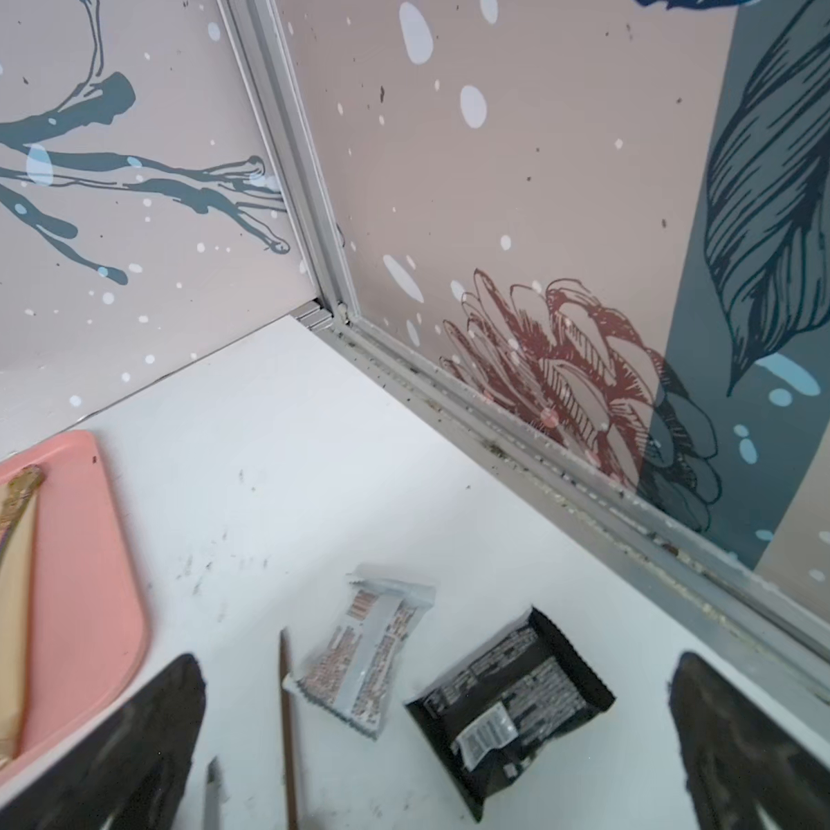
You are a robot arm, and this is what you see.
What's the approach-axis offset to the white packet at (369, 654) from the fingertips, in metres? 0.102 metres.
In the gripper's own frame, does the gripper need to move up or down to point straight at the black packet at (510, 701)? Down.
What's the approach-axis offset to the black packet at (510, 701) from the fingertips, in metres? 0.077 metres.
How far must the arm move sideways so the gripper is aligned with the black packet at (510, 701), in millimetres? Right: 37 millimetres.
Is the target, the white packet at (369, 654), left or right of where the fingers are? Left.
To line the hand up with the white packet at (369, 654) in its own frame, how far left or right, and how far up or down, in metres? Left: 0.033 metres / down: 0.127 metres.
